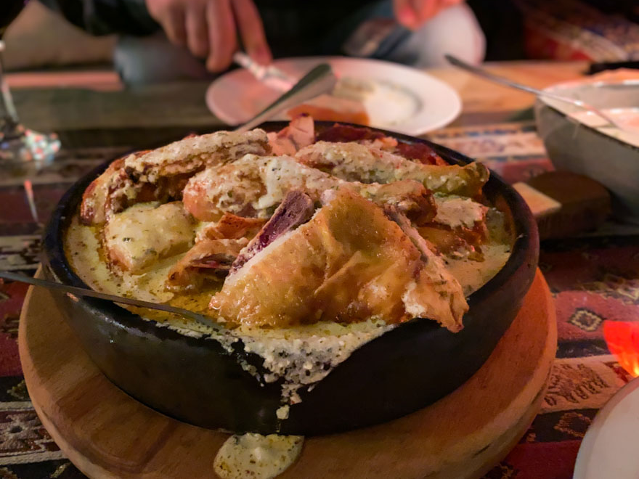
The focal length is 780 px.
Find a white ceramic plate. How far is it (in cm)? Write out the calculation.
Location: (384, 106)
Opposite edges: (210, 88), (460, 99)
Size in the image = √((460 - 210)² + (99 - 88)²) = 250 px
True size ≈ 26.8 cm
Depth = focal length × true size / size in the image = 780 × 26.8 / 250 = 83.6 cm
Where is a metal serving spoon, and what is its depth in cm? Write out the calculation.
Location: (297, 94)
Opposite edges: (237, 131), (332, 72)
Size in the image = √((332 - 237)² + (131 - 72)²) = 112 px
True size ≈ 8.6 cm
Depth = focal length × true size / size in the image = 780 × 8.6 / 112 = 59.9 cm
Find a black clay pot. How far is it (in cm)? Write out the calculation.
Location: (338, 394)
Opposite edges: (92, 357), (509, 324)
Size in the image = √((509 - 92)² + (357 - 324)²) = 418 px
True size ≈ 20.9 cm
Depth = focal length × true size / size in the image = 780 × 20.9 / 418 = 39.0 cm
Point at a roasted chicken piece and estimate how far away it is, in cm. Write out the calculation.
Location: (341, 274)
Opposite edges: (226, 279), (444, 270)
Size in the image = √((444 - 226)² + (279 - 270)²) = 218 px
True size ≈ 10.9 cm
Depth = focal length × true size / size in the image = 780 × 10.9 / 218 = 39.0 cm
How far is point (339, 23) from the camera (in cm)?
119.1
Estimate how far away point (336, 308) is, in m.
0.39
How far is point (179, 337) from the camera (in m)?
0.37
